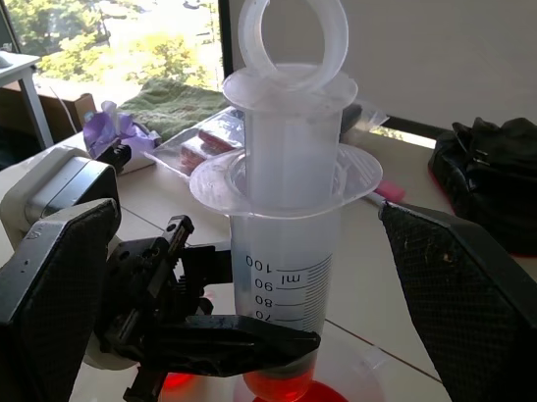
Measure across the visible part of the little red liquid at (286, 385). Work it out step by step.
Physical size ≈ 2.7 cm
Edge pixels: (250, 389), (309, 384)
Apparent size = √((309 − 250)² + (389 − 384)²) = 59 px
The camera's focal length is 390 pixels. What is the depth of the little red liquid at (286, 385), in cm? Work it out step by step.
Distance = focal length × physical size ÷ apparent size = 390 × 2.7 ÷ 59 = 17.8 cm
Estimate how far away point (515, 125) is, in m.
0.49
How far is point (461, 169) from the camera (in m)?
0.45
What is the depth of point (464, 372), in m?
0.07
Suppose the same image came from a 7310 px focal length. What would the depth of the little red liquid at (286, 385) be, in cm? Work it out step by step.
Distance = focal length × physical size ÷ apparent size = 7310 × 2.7 ÷ 59 = 334.5 cm
